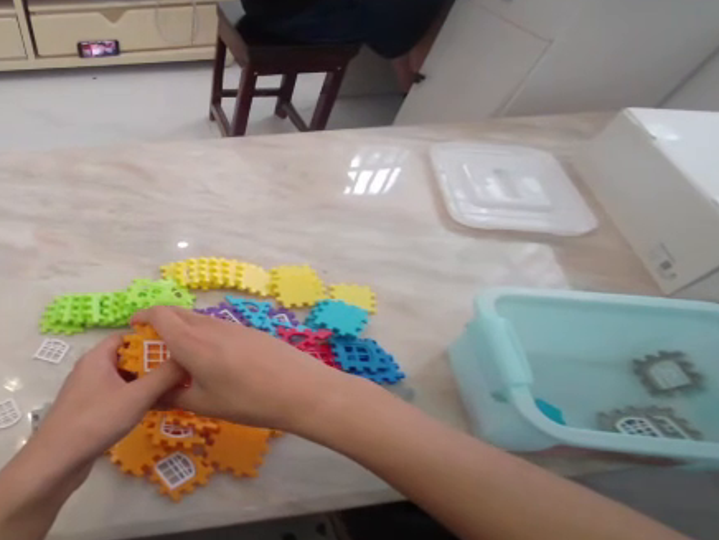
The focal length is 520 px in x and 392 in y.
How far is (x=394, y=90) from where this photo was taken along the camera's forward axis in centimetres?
172.6

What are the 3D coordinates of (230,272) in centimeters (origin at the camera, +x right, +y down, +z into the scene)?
(-14.9, 0.6, 62.5)

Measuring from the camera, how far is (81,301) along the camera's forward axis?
1.734 feet

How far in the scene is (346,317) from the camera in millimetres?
616

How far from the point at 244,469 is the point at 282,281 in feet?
0.90

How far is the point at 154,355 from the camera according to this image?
0.37m

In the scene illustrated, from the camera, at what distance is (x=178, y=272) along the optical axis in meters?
0.61

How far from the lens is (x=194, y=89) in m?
1.79

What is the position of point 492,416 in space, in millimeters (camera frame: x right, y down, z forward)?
(101, 164, 531)

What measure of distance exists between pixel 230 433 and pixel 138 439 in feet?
0.28

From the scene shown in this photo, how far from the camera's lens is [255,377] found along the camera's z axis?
32.5 cm

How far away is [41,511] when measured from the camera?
0.879ft

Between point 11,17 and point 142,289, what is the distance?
160.1 cm

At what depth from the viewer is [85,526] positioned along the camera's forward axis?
0.41m

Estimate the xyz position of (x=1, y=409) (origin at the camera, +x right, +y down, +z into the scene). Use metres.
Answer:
(-0.334, 0.186, 0.437)

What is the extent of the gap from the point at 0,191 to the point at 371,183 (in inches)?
22.13

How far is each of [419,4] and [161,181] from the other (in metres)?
1.03
